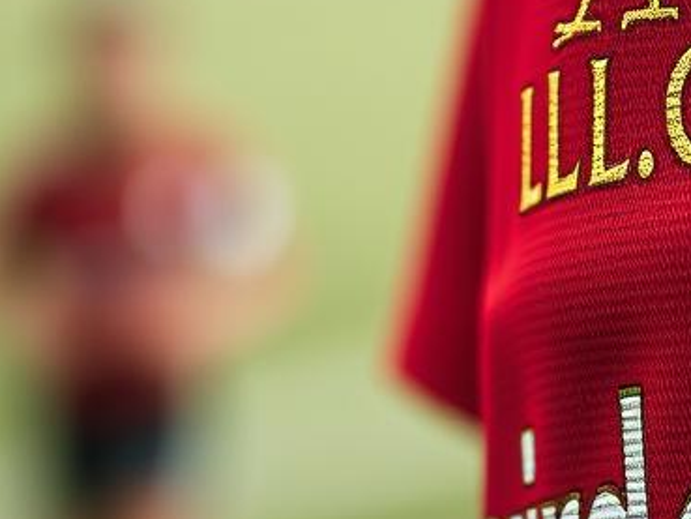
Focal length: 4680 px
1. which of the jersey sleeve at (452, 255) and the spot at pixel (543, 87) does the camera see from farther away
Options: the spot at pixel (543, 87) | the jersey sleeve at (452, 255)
the jersey sleeve at (452, 255)
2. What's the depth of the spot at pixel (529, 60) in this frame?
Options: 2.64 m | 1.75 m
1.75 m
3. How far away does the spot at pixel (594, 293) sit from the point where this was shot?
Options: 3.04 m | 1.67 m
1.67 m
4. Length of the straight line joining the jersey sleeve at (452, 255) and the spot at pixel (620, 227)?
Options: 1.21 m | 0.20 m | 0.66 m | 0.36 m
0.36 m
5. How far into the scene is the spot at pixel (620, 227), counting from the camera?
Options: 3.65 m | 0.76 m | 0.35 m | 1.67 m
1.67 m
